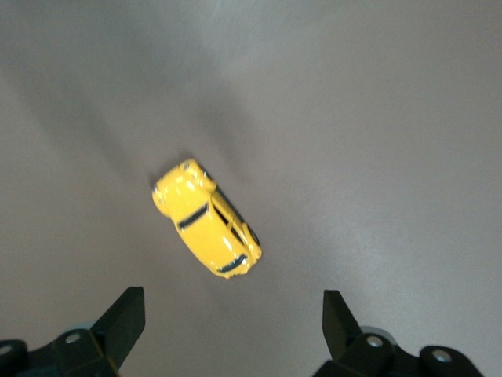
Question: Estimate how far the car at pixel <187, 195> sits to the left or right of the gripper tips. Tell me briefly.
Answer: Best guess: 41 mm left.

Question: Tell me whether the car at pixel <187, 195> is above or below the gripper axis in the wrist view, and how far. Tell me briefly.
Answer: You need 53 mm up.

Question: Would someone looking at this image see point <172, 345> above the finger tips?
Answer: No.

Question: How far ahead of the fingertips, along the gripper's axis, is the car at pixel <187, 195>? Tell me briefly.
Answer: About 77 mm.

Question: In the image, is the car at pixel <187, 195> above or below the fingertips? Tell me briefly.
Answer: In the image, the car at pixel <187, 195> is above the fingertips.

